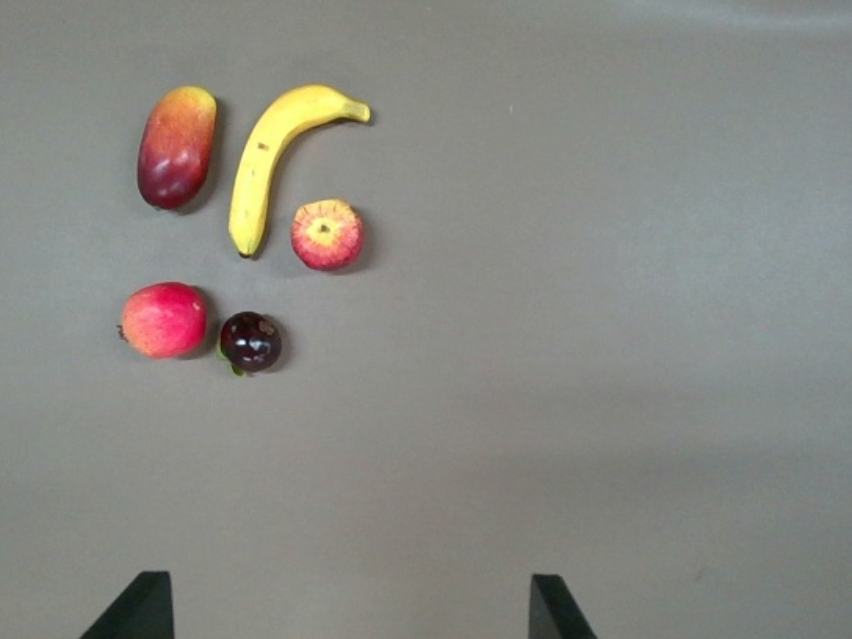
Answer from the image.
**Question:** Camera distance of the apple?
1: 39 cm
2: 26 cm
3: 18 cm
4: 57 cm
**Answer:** 4: 57 cm

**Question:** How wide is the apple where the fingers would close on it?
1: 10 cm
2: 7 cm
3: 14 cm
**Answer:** 2: 7 cm

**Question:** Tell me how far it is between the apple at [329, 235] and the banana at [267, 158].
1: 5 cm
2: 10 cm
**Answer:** 2: 10 cm

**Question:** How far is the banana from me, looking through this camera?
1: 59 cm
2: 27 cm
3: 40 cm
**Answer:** 1: 59 cm

